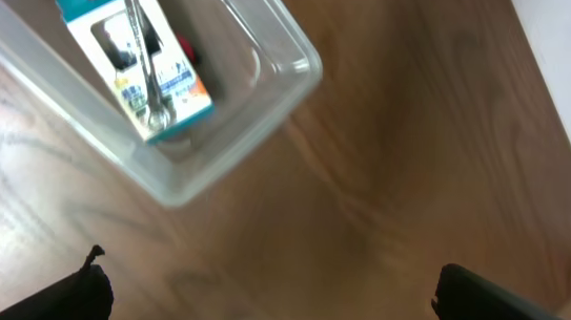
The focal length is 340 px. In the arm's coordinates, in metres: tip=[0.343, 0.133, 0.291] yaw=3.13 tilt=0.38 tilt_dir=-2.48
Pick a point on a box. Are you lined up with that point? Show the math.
Box: at (130, 81)
Spot straight below the gripper: (190, 147)
Error right in the picture ≈ -0.054 m
Error up in the picture ≈ 0.069 m
Picture right, in the arm's axes = (cos(yaw), sin(yaw)) = (cos(3.13), sin(3.13)) = (-1.000, 0.012)
Picture up, in the arm's axes = (-sin(yaw), cos(yaw)) = (-0.012, -1.000)
Move = error right × picture right + error up × picture up = -0.054 × (-1.000, 0.012) + 0.069 × (-0.012, -1.000) = (0.053, -0.070) m
New position = tip + move = (0.343, 0.133) + (0.053, -0.070) = (0.396, 0.063) m
Distance to move = √(0.053² + (-0.070)²) = 0.088 m
Lined up (within 0.02 m)? 0.088 ≥ 0.02, so no
